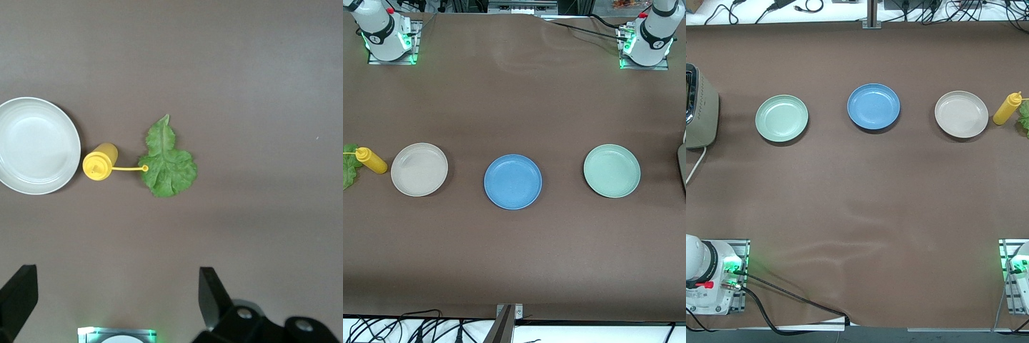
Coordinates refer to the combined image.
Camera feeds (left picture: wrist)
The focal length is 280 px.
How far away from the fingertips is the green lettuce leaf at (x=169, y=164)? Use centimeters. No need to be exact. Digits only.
42

